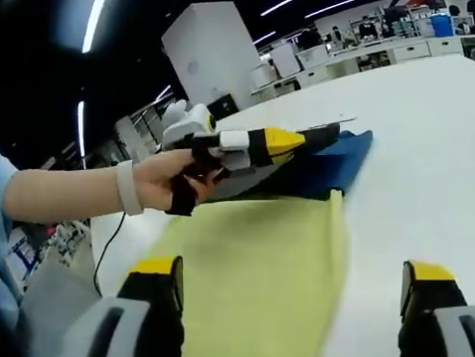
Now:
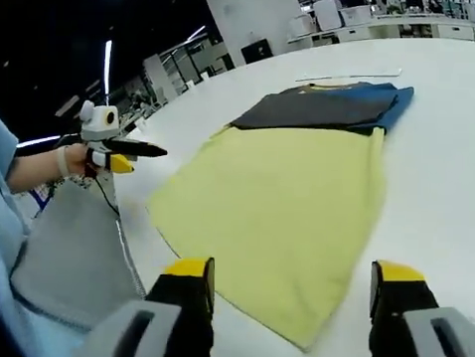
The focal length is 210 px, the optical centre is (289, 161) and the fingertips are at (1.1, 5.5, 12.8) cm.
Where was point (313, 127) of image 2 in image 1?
[272, 197]
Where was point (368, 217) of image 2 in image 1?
[331, 295]
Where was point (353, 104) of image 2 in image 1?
[310, 165]
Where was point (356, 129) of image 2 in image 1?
[313, 195]
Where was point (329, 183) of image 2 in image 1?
[289, 261]
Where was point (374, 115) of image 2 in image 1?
[331, 174]
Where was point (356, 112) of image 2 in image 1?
[313, 174]
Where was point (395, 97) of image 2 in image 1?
[351, 150]
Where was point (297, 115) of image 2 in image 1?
[257, 184]
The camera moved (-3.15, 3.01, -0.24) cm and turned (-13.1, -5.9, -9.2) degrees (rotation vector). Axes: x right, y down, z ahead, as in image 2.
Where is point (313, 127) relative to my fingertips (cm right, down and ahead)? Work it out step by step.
Same point in image 1: (272, 197)
Lens distortion: small
Corrected for the turn = (272, 197) rotated by (13.1, 5.9, 9.2) degrees = (292, 147)
Shift in x = 292 - 313 = -21 px
Pixels from centre = 292 - 289 = 3 px
Depth = (focal length * move right - pixels from centre * move ahead) / shift = (210 * (-3.15) - 3 * (-0.24)) / (-21) = (-661.5 - (-0.72)) / (-21) = -660.78 / (-21) = 31.5 cm
Right of the camera = (x - centre x) * depth / focal length = (313 - 289) * 31.5 / 210 = 3.6 cm
Down from the camera = (y - centre y) * depth / focal length = (127 - 161) * 31.5 / 210 = -5.1 cm
Offset = (right, down, depth) - fingertips = (3.6, -5.1, 31.5) - (1.1, 5.5, 12.8) = (2.5, -10.6, 18.7) cm
Between the fingers? no
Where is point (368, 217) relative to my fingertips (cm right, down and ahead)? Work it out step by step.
Same point in image 1: (331, 295)
Lens distortion: too large to triangulate
Estimated depth ≈ 16.3 cm
Right of the camera ≈ 6.6 cm
Down from the camera ≈ 4.7 cm
Offset = (right, down, depth) - fingertips = (6.6, 4.7, 16.3) - (1.1, 5.5, 12.8) = (5.5, -0.8, 3.5) cm
Between the fingers? no
